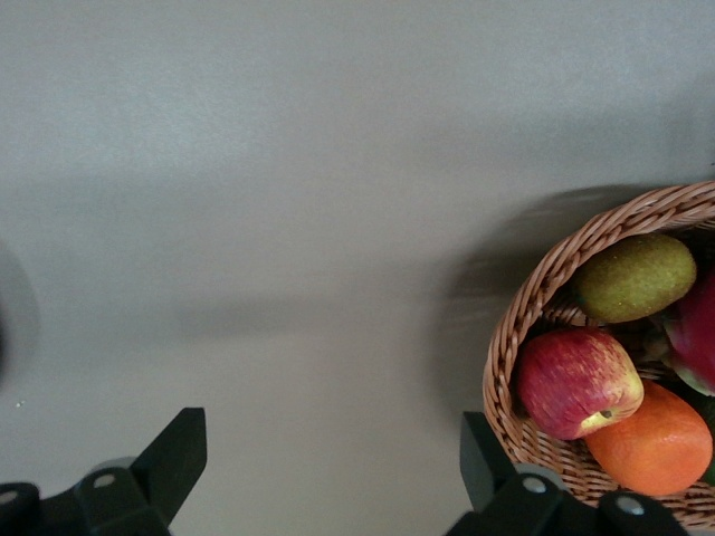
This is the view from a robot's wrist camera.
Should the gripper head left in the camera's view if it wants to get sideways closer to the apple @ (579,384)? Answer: No.
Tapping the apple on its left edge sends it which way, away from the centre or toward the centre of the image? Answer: Away from the centre.
